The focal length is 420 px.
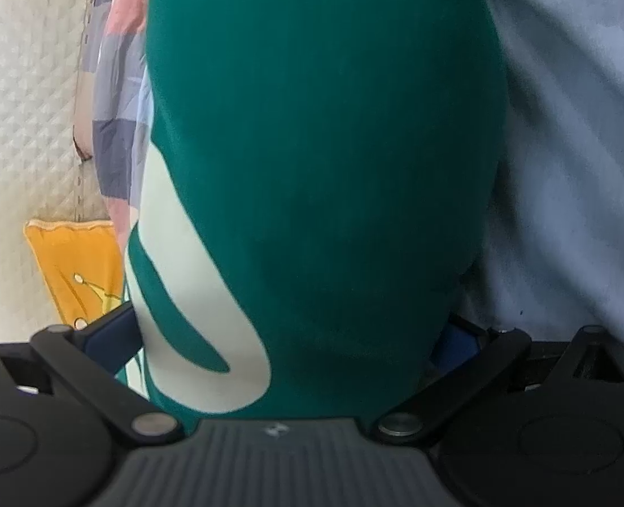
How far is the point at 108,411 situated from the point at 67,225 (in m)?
1.152

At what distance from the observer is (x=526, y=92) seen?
0.104 metres

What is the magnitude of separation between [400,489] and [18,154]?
1.246 meters

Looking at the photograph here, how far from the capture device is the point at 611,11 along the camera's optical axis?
0.073 meters

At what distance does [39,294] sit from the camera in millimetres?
1126

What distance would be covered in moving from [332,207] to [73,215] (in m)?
1.210

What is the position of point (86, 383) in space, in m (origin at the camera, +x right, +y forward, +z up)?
(-0.041, 0.067, -0.026)

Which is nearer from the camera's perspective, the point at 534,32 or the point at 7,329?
the point at 534,32

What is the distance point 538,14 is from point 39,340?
156mm

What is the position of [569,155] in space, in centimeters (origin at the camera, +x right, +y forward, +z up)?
(7.1, 9.6, 2.4)

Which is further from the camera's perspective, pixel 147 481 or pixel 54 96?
pixel 54 96

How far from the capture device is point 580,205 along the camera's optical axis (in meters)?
0.095

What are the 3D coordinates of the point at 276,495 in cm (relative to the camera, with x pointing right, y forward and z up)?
(-0.4, 4.7, -3.1)

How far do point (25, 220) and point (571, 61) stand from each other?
1.299m

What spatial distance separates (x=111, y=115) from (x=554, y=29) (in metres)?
0.808

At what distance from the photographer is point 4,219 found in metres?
0.988

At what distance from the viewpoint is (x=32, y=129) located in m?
0.919

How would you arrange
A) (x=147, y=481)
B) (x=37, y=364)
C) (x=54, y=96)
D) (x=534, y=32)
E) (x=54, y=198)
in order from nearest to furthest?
(x=147, y=481), (x=37, y=364), (x=534, y=32), (x=54, y=96), (x=54, y=198)

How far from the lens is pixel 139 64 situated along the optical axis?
67.4 cm

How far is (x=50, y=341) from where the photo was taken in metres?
0.078

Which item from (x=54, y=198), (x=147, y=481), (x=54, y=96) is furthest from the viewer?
(x=54, y=198)

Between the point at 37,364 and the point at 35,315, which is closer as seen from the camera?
the point at 37,364

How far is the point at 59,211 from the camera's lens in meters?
1.047
